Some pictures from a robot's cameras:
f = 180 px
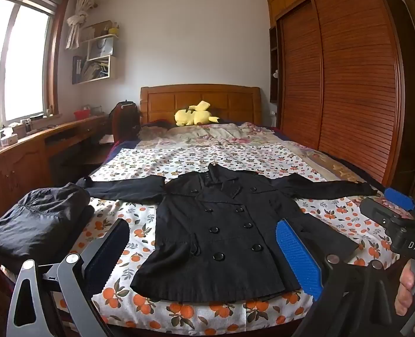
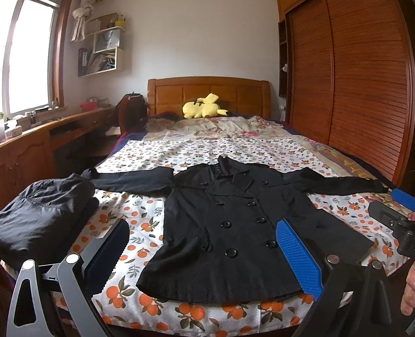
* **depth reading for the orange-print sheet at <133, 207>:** 53cm.
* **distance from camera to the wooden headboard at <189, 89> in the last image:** 200cm.
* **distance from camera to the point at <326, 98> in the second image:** 114cm.
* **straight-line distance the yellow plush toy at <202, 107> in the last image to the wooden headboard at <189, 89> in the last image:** 33cm.
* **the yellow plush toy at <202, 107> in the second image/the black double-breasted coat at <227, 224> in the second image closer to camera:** The black double-breasted coat.
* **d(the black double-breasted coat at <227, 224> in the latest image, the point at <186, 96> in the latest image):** 187cm.
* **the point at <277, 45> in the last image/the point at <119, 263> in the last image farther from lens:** The point at <277, 45> in the last image.
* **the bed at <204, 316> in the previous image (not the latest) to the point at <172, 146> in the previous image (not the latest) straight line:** 125cm.
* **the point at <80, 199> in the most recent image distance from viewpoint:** 42cm.
